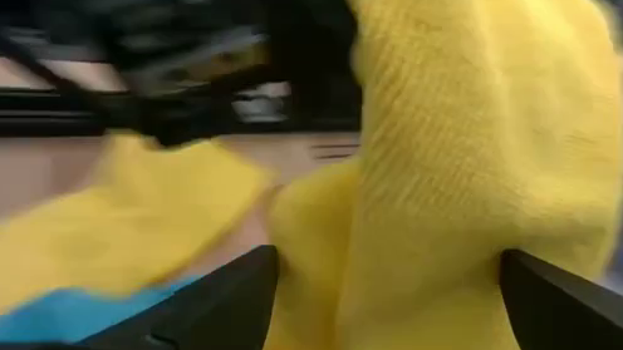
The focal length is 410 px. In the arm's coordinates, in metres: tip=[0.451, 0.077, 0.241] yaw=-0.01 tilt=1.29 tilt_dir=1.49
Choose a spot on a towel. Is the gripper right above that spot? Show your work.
Towel: at (465, 178)
Going straight down, the gripper lands at: (394, 260)
Error right in the picture ~ 0.008 m
Error up in the picture ~ 0.001 m
Picture right, in the arm's axes = (cos(yaw), sin(yaw)) = (cos(-0.01), sin(-0.01)) = (1.000, -0.010)
Picture up, in the arm's axes = (-sin(yaw), cos(yaw)) = (0.010, 1.000)
Move = error right * picture right + error up * picture up = 0.008 * (1.000, -0.010) + 0.001 * (0.010, 1.000) = (0.008, 0.001) m
Goal = tip + move = (0.451, 0.077) + (0.008, 0.001) = (0.459, 0.078) m
Length of the move = sqrt(0.008**2 + 0.001**2) = 0.008 m
Lined up (within 0.02 m)? 0.008 < 0.02, so yes
